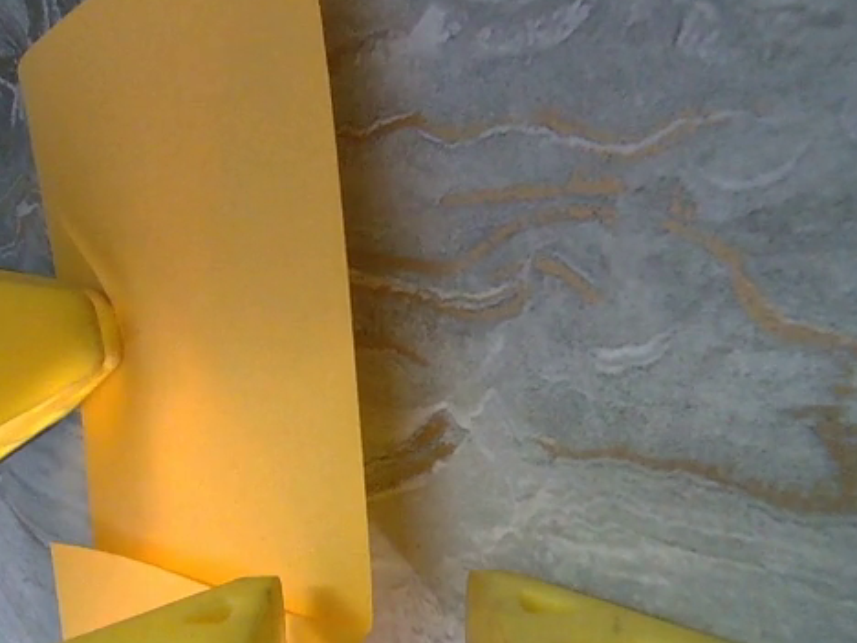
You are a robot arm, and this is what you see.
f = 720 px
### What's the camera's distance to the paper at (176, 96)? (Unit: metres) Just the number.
0.113

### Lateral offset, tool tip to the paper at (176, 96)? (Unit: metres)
left: 0.031

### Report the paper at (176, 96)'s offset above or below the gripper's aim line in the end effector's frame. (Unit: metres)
up: 0.058

